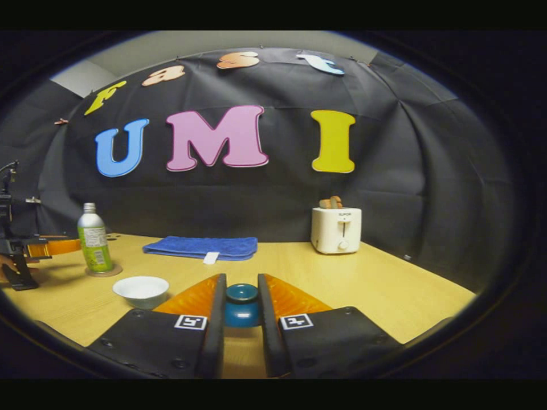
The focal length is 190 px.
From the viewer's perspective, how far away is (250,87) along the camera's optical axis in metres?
0.565

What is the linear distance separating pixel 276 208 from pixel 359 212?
29.4cm

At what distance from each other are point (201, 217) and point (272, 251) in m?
0.290

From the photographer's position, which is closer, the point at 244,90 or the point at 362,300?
the point at 362,300

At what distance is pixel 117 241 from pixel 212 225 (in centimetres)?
41.2

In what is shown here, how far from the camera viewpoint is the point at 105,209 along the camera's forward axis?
0.563 metres

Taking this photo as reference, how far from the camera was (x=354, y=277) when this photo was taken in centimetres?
32.1

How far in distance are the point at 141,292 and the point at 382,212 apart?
0.749 meters

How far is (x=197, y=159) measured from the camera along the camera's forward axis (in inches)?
22.64

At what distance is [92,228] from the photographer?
0.218 meters

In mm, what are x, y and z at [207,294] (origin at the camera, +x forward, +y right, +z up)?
(99, -41, -66)

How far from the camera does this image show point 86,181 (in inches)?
19.97

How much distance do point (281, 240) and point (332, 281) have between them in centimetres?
35.6

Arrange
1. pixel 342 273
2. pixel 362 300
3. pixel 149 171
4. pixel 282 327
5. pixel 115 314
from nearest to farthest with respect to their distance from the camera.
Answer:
pixel 282 327
pixel 115 314
pixel 362 300
pixel 342 273
pixel 149 171

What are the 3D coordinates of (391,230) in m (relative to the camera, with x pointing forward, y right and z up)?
(0.617, 0.486, -0.111)

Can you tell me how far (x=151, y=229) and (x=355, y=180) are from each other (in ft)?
2.662

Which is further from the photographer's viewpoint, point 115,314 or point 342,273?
point 342,273

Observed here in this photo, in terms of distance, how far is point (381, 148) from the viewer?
0.577 m

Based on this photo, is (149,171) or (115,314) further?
(149,171)

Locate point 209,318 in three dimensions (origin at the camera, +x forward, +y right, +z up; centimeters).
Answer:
(7.0, -2.9, -6.5)

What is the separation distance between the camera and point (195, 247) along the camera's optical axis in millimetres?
510

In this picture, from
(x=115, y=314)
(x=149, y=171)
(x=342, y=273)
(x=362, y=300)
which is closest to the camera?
(x=115, y=314)

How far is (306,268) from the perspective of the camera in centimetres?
39.9
